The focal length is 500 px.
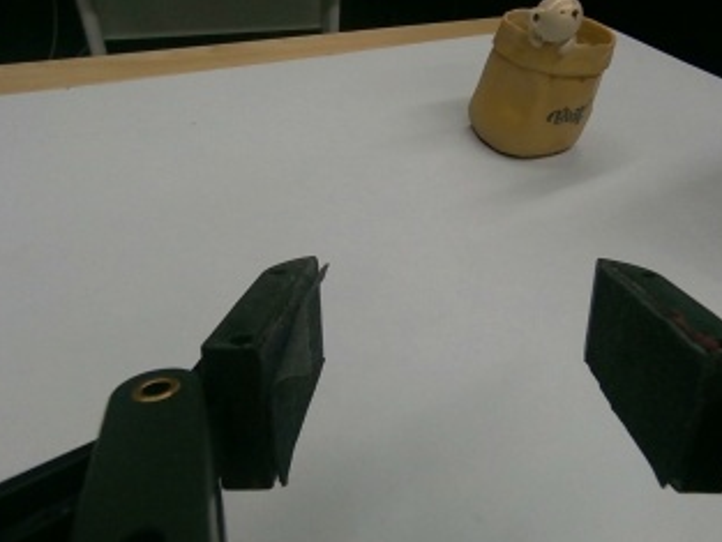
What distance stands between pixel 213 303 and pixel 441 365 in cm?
10.3

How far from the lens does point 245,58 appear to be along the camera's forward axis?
0.470 m

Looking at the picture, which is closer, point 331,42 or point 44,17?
point 331,42

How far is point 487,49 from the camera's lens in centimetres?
49.6

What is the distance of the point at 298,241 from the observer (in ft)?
0.855

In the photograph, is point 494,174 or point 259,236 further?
point 494,174

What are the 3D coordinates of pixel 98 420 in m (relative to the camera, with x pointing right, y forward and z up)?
(-0.091, 0.182, -0.052)

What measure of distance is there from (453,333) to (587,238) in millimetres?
118

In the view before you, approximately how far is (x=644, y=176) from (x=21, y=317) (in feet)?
1.220

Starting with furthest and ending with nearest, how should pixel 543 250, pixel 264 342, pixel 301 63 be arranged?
1. pixel 301 63
2. pixel 543 250
3. pixel 264 342

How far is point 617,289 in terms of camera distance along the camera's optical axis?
87mm

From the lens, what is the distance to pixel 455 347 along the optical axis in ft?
0.712

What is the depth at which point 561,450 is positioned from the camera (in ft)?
0.604

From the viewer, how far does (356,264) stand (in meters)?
0.251

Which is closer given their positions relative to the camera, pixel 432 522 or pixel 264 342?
pixel 264 342

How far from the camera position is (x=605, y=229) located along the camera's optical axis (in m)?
0.289

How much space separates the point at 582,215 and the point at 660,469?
0.249 metres

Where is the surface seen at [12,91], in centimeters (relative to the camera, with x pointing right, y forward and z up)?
(-24.7, 38.1, 12.9)

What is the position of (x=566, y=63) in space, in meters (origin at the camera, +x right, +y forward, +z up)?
(0.126, 0.295, 0.127)

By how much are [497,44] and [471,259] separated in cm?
15.5

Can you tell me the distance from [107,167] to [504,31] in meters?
0.251

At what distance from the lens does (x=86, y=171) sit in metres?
0.287

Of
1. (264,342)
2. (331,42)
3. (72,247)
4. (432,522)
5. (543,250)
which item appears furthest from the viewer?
(331,42)
